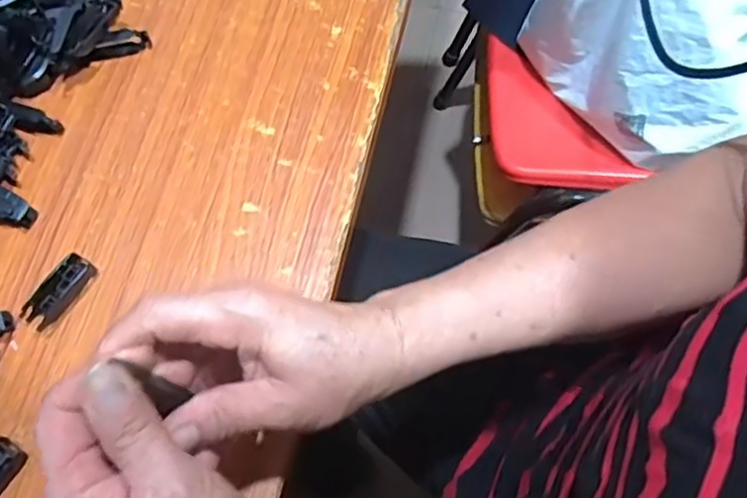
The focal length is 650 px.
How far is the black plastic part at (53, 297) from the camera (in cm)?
39.6
